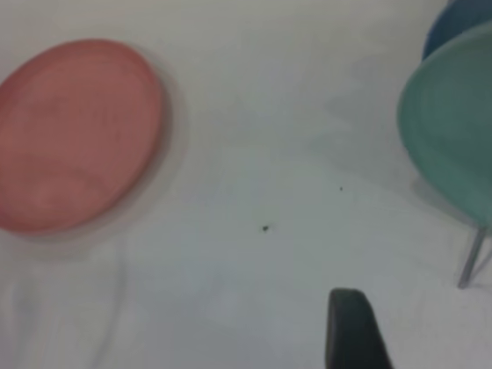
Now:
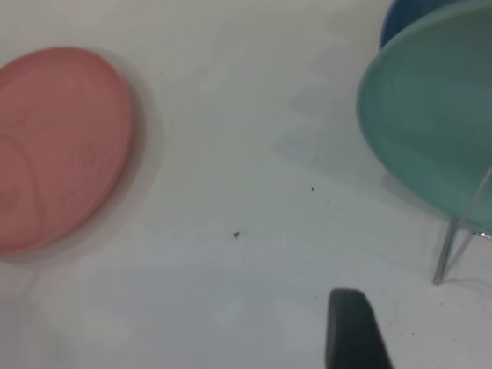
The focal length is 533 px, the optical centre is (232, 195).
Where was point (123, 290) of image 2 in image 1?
[145, 276]
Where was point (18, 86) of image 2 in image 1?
[51, 71]
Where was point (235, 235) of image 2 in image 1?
[264, 228]
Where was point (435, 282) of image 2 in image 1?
[460, 286]
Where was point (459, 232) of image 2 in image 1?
[487, 239]
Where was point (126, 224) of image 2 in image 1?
[151, 212]
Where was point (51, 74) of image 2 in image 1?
[85, 61]
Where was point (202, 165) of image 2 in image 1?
[230, 159]
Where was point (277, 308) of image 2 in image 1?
[299, 303]
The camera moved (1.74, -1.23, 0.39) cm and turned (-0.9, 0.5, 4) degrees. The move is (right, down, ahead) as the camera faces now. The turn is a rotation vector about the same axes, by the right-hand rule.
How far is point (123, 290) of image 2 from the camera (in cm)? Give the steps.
Same point in image 1: (145, 276)
Lens distortion: small
With the camera's turn undone = (145, 276) rotated by (0.9, -0.5, -4) degrees = (146, 274)
Disparity in x = 146 - 123 = 23 px
Pixels from centre = 146 - 232 = -86 px
Depth = (focal length × move right - pixels from centre × move ahead) / disparity = (533 × 1.74 - (-86) × 0.39) / 23 = (927.42 - (-33.54)) / 23 = 960.96 / 23 = 41.8 cm
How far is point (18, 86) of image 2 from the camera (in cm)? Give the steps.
Same point in image 1: (51, 71)
Lens distortion: small
With the camera's turn undone = (51, 71) rotated by (0.9, -0.5, -4) degrees = (37, 75)
Disparity in x = 37 - 18 = 19 px
Pixels from centre = 37 - 232 = -195 px
Depth = (focal length × move right - pixels from centre × move ahead) / disparity = (533 × 1.74 - (-195) × 0.39) / 19 = (927.42 - (-76.05)) / 19 = 1003.47 / 19 = 52.8 cm
